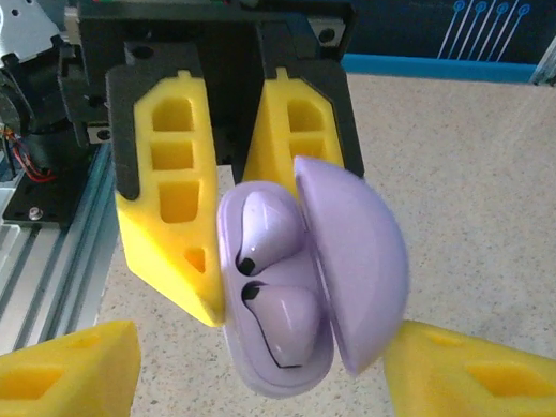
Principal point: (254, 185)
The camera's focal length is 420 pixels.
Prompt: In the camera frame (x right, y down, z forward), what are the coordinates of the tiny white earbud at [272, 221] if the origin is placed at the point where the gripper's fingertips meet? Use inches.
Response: (0.1, -1.1, 0.0)

